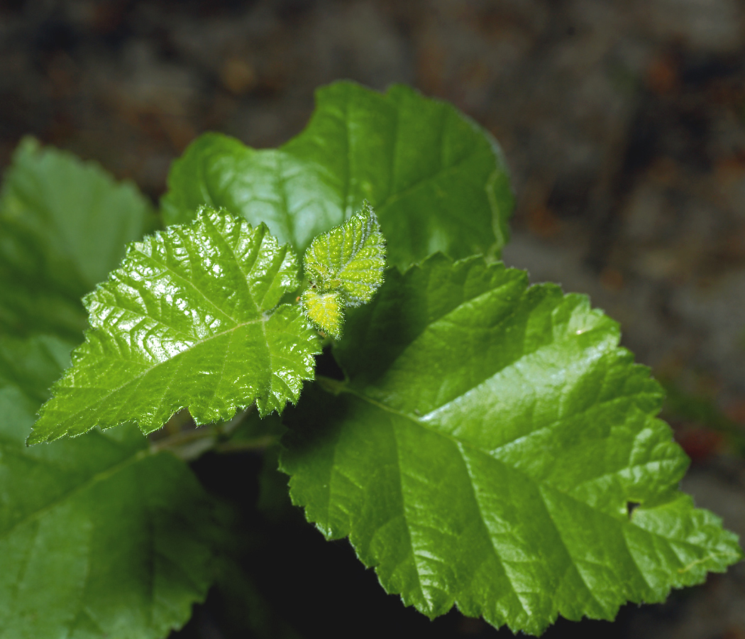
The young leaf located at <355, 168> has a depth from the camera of 149 millimeters.
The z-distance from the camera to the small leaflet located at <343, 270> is 116 millimeters.
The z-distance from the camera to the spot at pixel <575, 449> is 128 millimeters.
